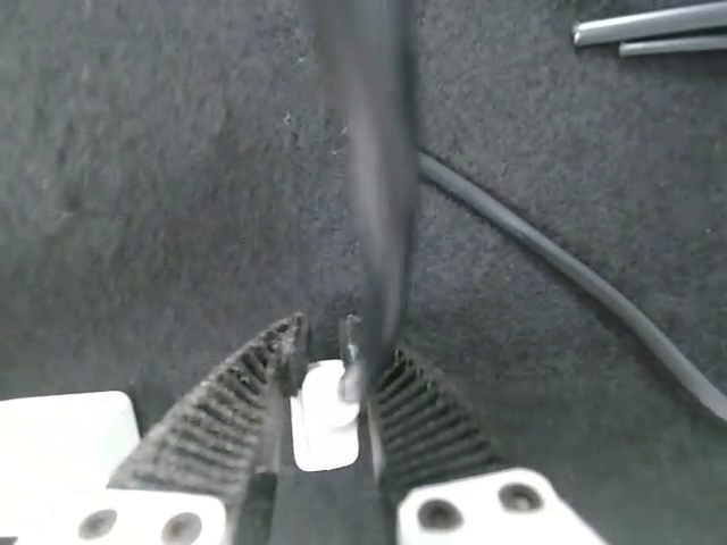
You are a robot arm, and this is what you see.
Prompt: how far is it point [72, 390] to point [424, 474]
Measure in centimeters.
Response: 10.2 centimeters.

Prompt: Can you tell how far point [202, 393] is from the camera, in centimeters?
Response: 9.8 centimeters.

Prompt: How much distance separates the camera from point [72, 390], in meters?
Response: 0.138 meters.

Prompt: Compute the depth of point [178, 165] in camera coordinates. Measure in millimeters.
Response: 124 millimeters.

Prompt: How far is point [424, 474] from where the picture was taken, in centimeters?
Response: 8.4 centimeters.

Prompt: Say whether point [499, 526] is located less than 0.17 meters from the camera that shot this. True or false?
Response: True.

